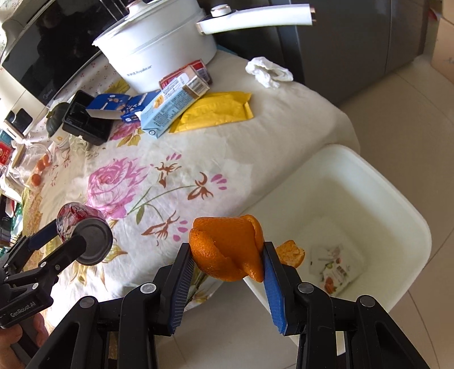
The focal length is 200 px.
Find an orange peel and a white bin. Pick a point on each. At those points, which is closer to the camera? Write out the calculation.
Orange peel: pixel (227, 247), depth ≈ 10.8 cm
White bin: pixel (377, 199), depth ≈ 23.8 cm
Compare the depths: 10.8 < 23.8
Closer: orange peel
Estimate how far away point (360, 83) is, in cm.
48.7
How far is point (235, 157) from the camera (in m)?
0.245
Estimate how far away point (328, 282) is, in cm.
37.3
